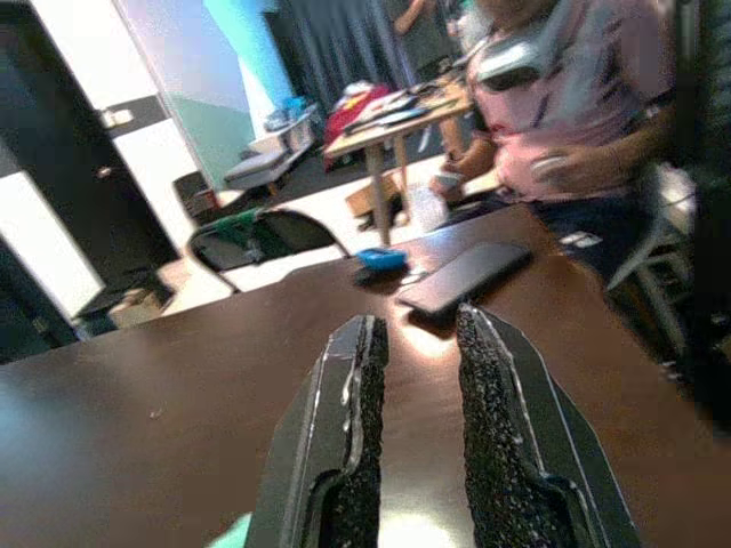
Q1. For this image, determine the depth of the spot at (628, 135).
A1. ~0.936 m

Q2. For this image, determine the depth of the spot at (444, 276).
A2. ~0.529 m

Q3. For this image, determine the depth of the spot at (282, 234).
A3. ~1.141 m

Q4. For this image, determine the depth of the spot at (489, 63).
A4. ~0.957 m

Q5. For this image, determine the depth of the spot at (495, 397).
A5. ~0.080 m

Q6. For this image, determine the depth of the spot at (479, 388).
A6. ~0.087 m

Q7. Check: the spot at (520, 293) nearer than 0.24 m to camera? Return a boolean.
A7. false

